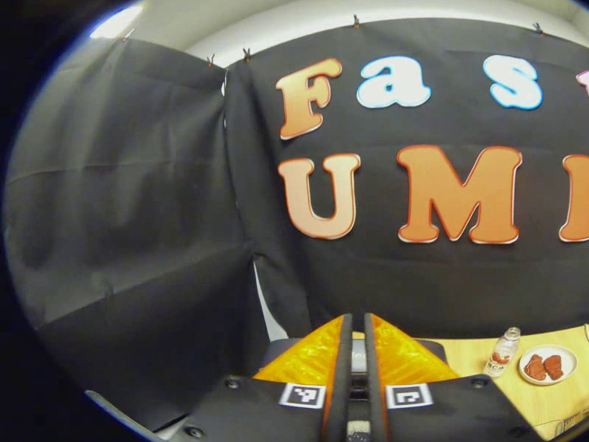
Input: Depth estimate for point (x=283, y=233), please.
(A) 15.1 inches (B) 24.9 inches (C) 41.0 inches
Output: C
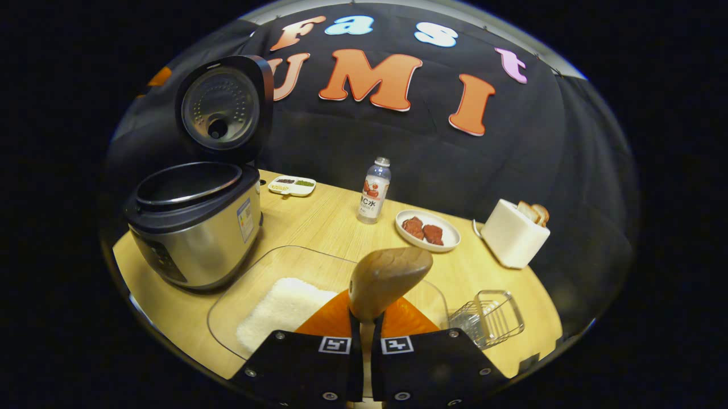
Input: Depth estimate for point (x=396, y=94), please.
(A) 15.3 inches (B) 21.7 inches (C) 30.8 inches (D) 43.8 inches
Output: B
